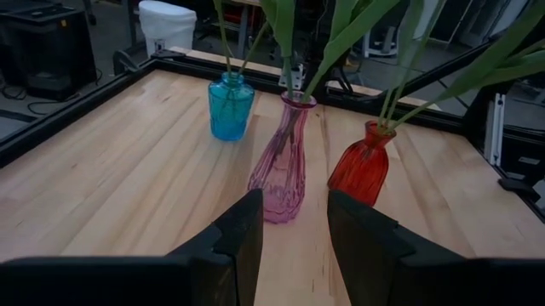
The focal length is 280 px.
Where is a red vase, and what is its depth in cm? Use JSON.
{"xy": [360, 166], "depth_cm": 33.7}
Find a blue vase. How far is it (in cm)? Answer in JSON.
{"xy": [230, 105], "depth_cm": 40.7}
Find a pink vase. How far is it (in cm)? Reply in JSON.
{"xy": [285, 161], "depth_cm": 30.0}
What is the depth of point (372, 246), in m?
0.07
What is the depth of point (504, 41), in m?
0.22
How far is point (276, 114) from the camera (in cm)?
54.6
